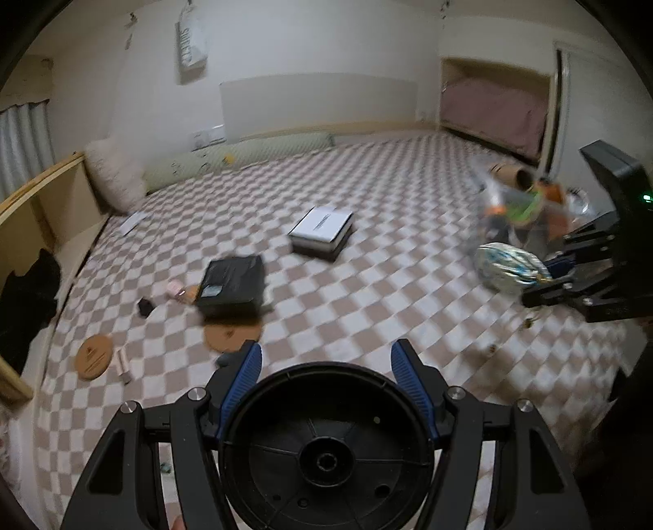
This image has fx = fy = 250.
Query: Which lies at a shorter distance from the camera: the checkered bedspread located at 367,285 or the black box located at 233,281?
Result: The black box
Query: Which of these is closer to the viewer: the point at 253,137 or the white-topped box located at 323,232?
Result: The white-topped box located at 323,232
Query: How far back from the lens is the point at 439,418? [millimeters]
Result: 68 mm
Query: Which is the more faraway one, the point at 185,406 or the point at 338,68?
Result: The point at 338,68
